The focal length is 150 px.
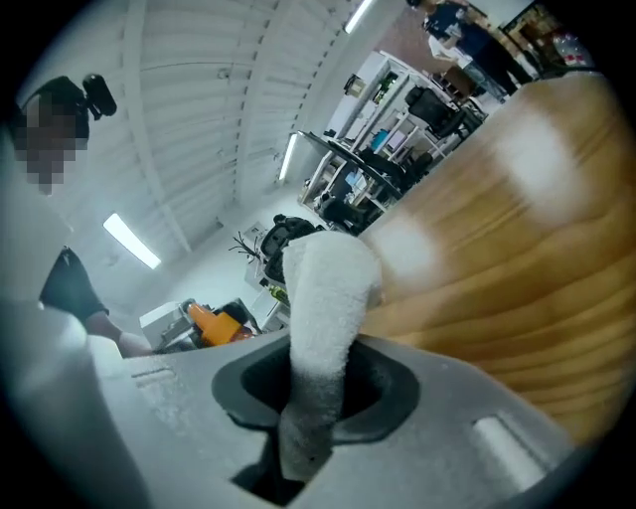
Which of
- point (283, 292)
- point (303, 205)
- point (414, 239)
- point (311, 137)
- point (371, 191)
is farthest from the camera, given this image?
point (303, 205)

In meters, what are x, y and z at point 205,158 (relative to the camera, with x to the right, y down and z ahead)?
(-1.710, -1.448, 1.697)

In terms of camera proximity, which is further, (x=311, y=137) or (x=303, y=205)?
(x=303, y=205)

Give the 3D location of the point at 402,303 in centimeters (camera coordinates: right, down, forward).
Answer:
(10.1, 5.9, 16.4)

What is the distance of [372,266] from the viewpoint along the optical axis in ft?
0.293

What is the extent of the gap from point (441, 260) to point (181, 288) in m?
3.356

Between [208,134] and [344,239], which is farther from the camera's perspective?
[208,134]

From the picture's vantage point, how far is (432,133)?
57.28 inches

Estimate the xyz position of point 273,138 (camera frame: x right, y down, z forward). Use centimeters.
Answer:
(-95.6, -244.4, 261.7)

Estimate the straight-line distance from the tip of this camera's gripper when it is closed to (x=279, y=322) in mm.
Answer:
1955

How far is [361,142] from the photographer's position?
8.597 ft

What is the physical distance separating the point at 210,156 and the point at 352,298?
9.256 feet

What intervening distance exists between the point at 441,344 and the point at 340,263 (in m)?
0.110

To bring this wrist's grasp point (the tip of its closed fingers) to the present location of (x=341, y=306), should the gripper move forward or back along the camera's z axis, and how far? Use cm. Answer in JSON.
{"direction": "back", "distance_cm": 2.2}

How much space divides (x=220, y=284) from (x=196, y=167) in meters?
1.998

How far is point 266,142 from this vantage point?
2.547 m

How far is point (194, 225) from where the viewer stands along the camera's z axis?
2382mm

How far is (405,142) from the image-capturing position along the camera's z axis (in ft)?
5.938

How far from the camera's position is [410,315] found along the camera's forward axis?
14.1 cm

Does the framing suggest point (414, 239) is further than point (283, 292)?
No

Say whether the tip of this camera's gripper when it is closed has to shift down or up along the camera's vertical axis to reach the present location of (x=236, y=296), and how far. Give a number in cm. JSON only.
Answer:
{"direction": "down", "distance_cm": 70.0}

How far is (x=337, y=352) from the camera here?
8.3 centimetres

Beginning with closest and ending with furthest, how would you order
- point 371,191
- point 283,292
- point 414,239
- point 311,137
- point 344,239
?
point 344,239 → point 414,239 → point 283,292 → point 311,137 → point 371,191

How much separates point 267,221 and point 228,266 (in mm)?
1331

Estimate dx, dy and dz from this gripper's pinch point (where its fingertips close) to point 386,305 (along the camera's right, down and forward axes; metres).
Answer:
(0.098, 0.016, 0.084)

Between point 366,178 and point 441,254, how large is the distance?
2.665 metres

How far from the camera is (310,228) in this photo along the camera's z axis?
1138 mm
